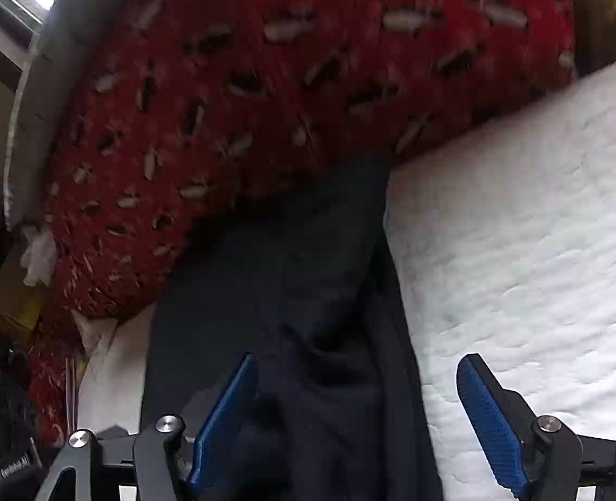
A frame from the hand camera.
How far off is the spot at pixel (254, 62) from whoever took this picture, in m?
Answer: 0.262
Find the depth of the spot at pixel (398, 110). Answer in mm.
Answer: 281
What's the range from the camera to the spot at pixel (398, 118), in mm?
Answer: 287
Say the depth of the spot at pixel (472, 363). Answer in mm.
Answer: 89
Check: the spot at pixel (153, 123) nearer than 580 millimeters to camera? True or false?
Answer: True.
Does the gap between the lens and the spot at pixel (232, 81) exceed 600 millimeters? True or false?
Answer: False.
